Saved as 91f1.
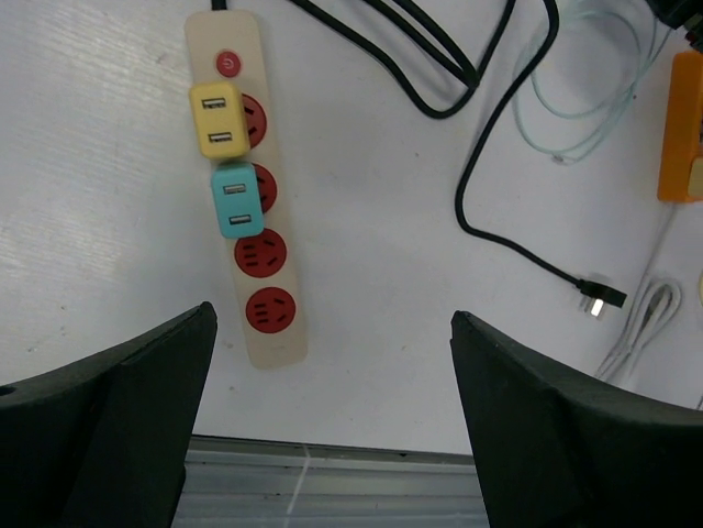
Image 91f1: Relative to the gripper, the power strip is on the left.
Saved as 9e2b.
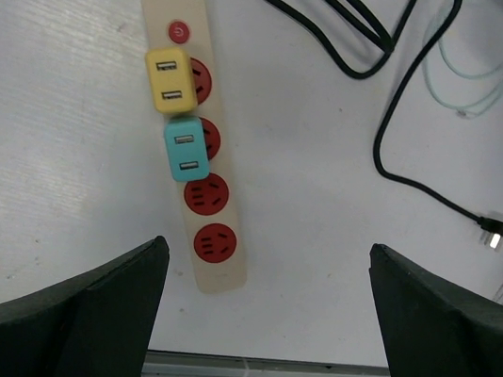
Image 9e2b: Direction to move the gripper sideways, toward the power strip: left.
